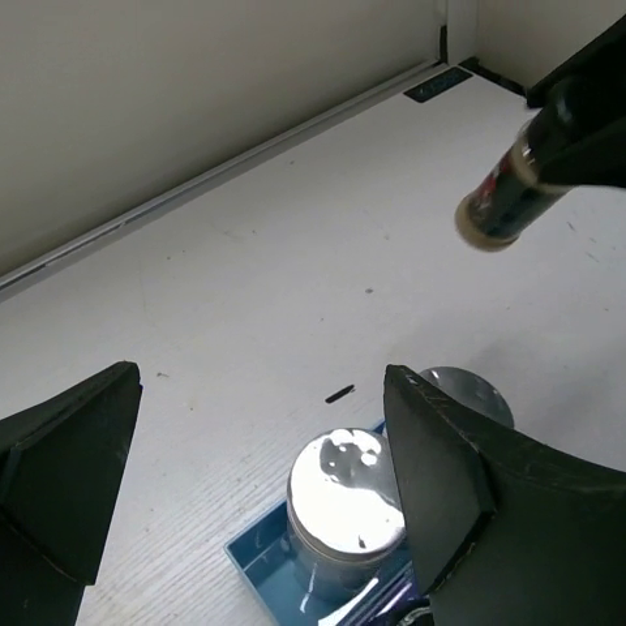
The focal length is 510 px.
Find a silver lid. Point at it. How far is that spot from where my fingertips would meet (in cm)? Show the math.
Where the fingertips would meet: at (258, 375), depth ~ 14.9 cm
Silver lid: at (343, 498), depth ~ 22.4 cm
Ahead = object depth - fingertip depth = 22.4 - 14.9 = 7.5 cm
Right of the fingertips ~ 3.5 cm
Down from the fingertips ~ 6.3 cm
Total distance = sqrt(ahead**2 + right**2 + down**2) = sqrt(7.5**2 + 3.5**2 + 6.3**2) = 10.4 cm
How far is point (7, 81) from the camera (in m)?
0.433
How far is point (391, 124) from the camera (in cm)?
64.1
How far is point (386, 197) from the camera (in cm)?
56.3
